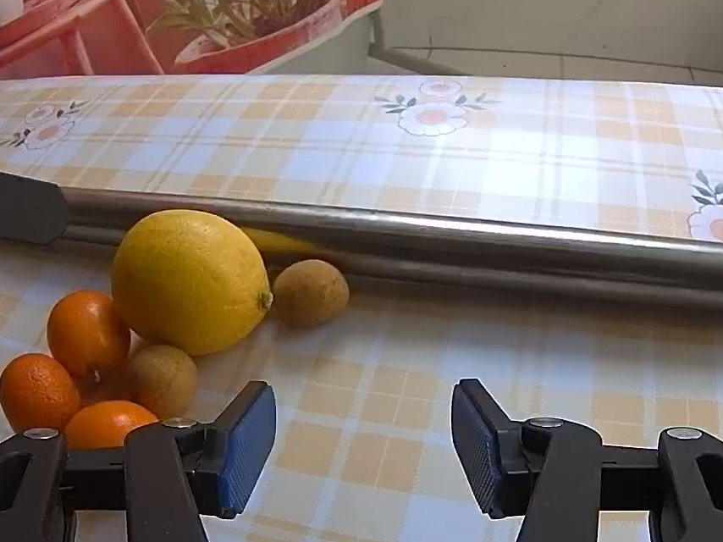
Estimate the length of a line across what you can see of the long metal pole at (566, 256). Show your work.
Real size ≈ 2.5 cm
Edge pixels: (563, 295), (569, 228)
Apparent size = sqrt((569 - 563)^2 + (295 - 228)^2) = 67 px
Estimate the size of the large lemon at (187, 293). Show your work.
Real size ≈ 5.1 cm
Edge pixels: (171, 345), (213, 215)
Apparent size = sqrt((213 - 171)^2 + (345 - 215)^2) = 137 px
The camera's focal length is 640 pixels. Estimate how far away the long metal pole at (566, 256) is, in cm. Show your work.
Distance from the camera = focal length * real size / apparent size = 640 * 2.5 / 67 = 23.9 cm
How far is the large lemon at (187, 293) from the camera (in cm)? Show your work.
Distance from the camera = focal length * real size / apparent size = 640 * 5.1 / 137 = 23.8 cm
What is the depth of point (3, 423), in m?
0.233
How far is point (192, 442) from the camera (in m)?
0.093
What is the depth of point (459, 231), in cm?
24.0
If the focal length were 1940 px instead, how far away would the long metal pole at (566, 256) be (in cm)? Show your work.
Distance from the camera = focal length * real size / apparent size = 1940 * 2.5 / 67 = 72.4 cm
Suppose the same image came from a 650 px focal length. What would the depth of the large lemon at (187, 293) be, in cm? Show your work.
Distance from the camera = focal length * real size / apparent size = 650 * 5.1 / 137 = 24.2 cm
